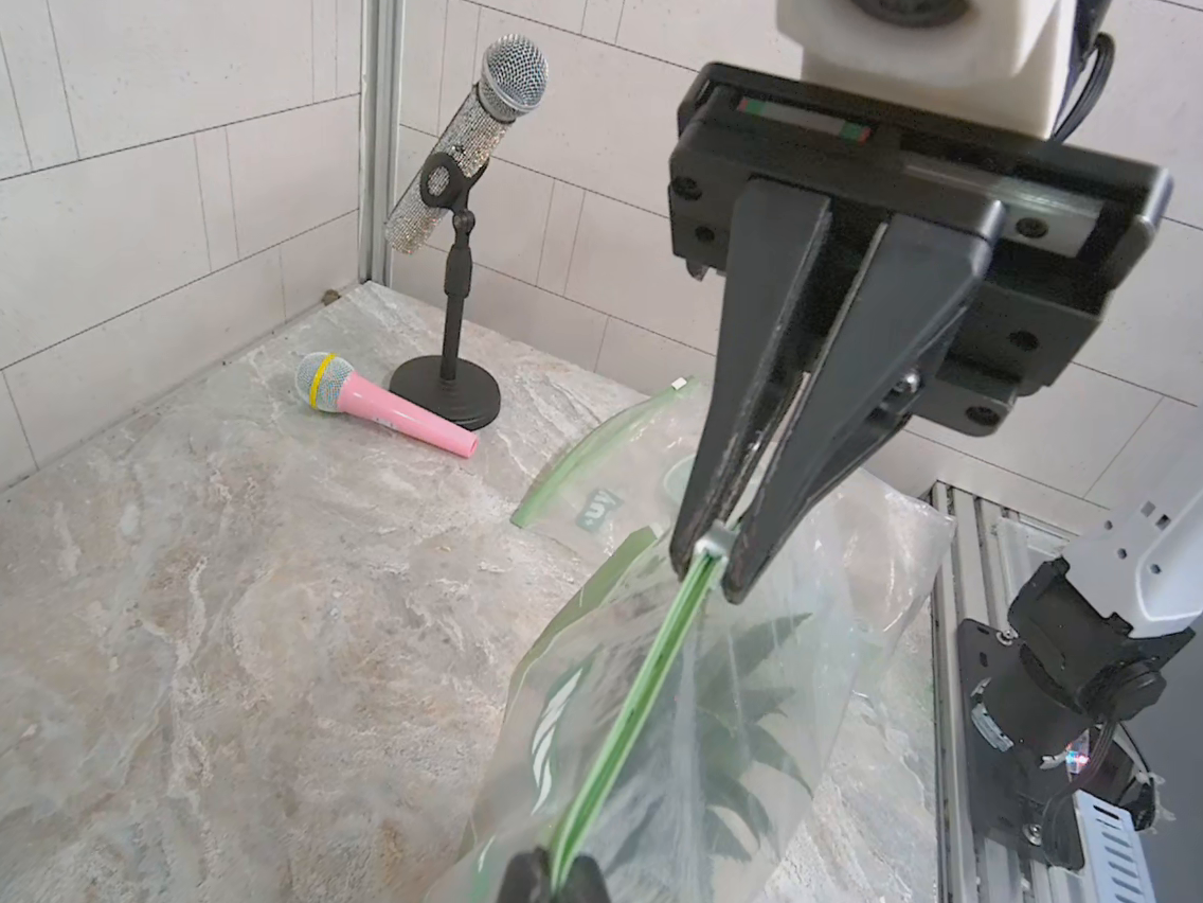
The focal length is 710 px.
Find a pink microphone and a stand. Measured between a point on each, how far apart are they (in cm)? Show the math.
Pink microphone: at (382, 410), depth ~ 65.7 cm
Stand: at (454, 174), depth ~ 59.6 cm
Gap in the image plane ~ 19.6 cm
Depth gap = 65.7 - 59.6 = 6.1 cm
Straight-line distance = sqrt(gap in the image plane**2 + depth gap**2) = sqrt(19.6**2 + 6.1**2) = 20.5 cm
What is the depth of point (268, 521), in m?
0.559
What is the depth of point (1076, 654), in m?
0.464
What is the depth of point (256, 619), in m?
0.492
